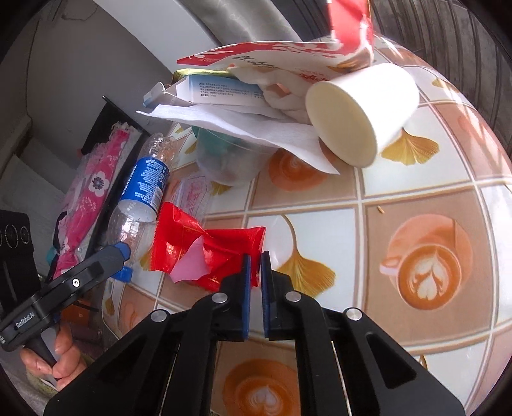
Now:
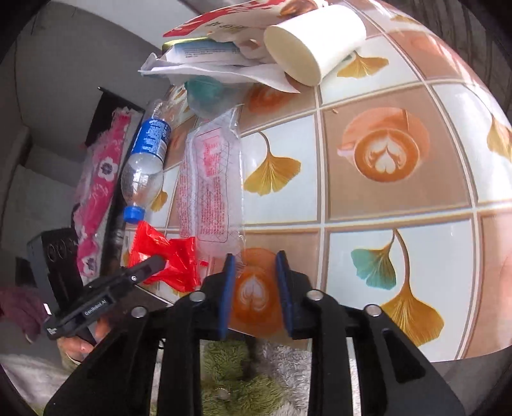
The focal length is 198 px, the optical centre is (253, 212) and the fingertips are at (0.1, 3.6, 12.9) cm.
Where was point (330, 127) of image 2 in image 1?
[373, 231]
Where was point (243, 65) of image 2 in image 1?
[266, 116]
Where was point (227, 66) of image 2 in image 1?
[248, 114]
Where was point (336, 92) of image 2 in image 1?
[382, 181]
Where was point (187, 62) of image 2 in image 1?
[201, 102]
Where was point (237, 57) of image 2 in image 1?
[260, 103]
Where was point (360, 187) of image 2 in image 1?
[398, 313]
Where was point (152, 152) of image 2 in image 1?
[146, 201]
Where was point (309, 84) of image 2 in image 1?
[352, 163]
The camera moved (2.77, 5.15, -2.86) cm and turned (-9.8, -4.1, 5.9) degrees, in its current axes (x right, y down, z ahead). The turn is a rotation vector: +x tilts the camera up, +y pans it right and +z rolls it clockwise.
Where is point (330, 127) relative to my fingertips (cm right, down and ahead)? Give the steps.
Same point in image 1: (373, 231)
Lens distortion: too large to triangulate
Estimated depth: about 13.5 cm
Right of the camera: about 5.9 cm
Down from the camera: about -6.6 cm
From the fingertips = (right, down, depth) - fingertips = (5.9, -6.6, 13.5) - (0.1, 3.6, 12.9) = (5.8, -10.2, 0.6) cm
Would closing now pinch that exact spot? no
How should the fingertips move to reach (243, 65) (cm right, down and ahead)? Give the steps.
Same point in image 1: (266, 116)
Lens distortion: too large to triangulate
Estimated depth: about 20.1 cm
Right of the camera: about -1.3 cm
Down from the camera: about -18.8 cm
From the fingertips = (right, down, depth) - fingertips = (-1.3, -18.8, 20.1) - (0.1, 3.6, 12.9) = (-1.4, -22.4, 7.2) cm
Would closing now pinch that exact spot? no
